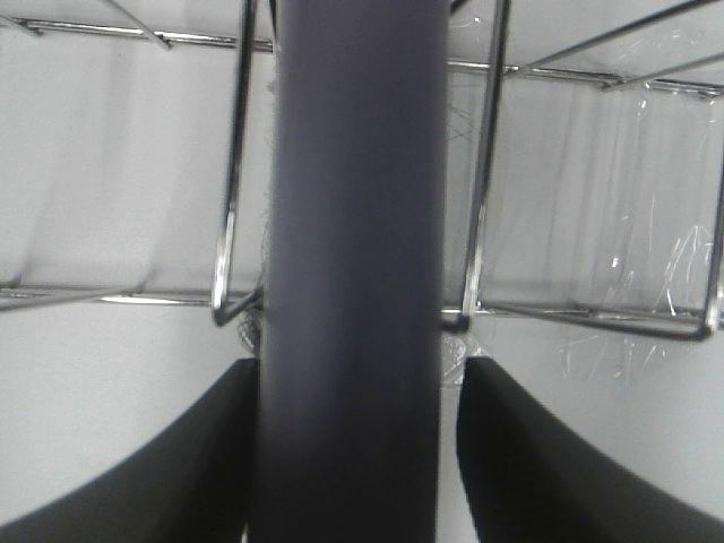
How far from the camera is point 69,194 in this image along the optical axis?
0.176 m

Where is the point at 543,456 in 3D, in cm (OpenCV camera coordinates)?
(2.5, 2.9, 8.0)

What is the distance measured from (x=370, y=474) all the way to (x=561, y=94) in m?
0.153

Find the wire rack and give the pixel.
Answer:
(483, 170)

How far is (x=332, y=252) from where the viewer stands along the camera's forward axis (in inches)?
3.10

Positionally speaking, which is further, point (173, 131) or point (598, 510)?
point (173, 131)

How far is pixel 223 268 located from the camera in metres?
0.183

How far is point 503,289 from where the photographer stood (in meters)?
0.192

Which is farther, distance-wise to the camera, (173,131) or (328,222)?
(173,131)

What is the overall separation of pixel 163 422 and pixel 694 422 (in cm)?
18.1

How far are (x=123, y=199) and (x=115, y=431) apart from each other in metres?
0.073

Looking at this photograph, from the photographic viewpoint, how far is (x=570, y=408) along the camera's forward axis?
0.644 feet

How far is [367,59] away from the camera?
0.079 meters

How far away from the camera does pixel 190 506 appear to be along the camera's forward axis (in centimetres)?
7.0

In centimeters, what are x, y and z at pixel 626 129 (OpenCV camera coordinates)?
(8.9, -4.2, 19.4)

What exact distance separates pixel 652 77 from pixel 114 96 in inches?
6.89

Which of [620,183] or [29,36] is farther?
[620,183]

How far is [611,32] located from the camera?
18.9cm
